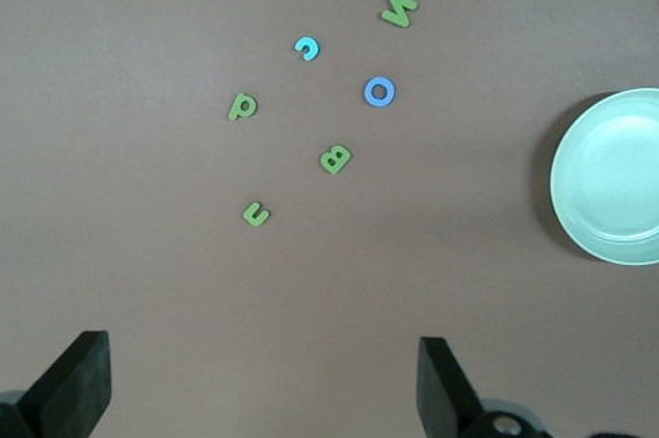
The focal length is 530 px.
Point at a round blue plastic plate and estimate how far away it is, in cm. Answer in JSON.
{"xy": [640, 161], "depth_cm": 59.4}
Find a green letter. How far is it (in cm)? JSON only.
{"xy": [337, 157], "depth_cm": 60.7}
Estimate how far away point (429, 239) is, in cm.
61.8
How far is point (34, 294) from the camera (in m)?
0.639
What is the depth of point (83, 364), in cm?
13.1
